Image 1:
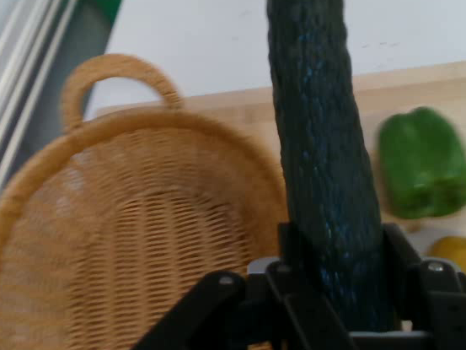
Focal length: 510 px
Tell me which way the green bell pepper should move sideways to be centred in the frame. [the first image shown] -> left
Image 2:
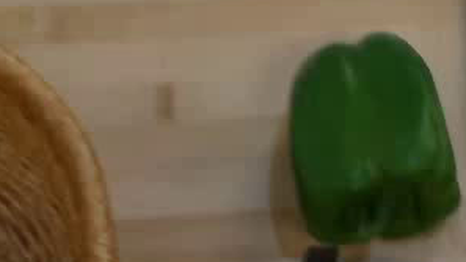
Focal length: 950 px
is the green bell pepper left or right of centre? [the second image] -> right
